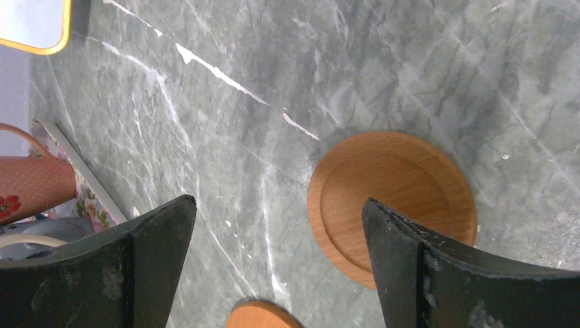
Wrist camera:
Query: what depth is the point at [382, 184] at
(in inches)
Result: Roughly 6.0in from the viewpoint.
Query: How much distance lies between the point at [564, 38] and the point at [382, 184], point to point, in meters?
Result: It's about 0.092m.
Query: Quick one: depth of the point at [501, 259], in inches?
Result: It's roughly 2.9in from the lens.
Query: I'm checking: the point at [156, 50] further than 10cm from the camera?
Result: Yes.
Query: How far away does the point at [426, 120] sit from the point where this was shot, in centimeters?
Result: About 14.5cm from the camera.
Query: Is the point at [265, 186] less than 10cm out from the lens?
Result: No.
